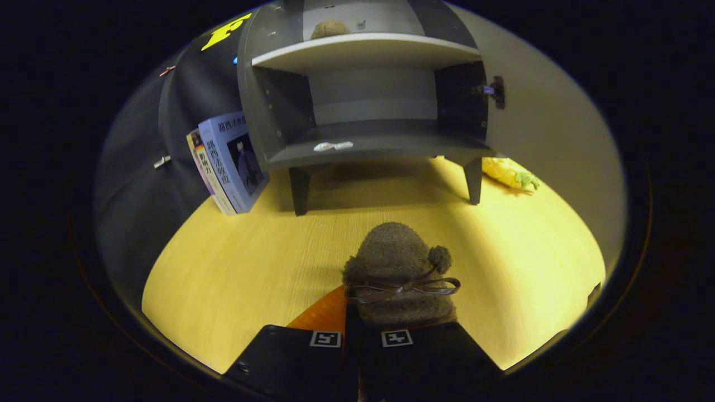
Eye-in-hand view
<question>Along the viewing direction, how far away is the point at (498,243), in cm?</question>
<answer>21.9 centimetres</answer>
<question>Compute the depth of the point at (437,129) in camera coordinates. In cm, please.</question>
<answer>30.8 centimetres</answer>
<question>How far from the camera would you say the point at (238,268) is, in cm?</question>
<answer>23.3 centimetres</answer>
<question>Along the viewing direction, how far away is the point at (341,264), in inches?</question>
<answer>9.2 inches</answer>
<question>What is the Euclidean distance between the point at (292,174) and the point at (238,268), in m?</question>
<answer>0.204 metres</answer>
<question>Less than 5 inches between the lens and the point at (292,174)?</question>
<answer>no</answer>
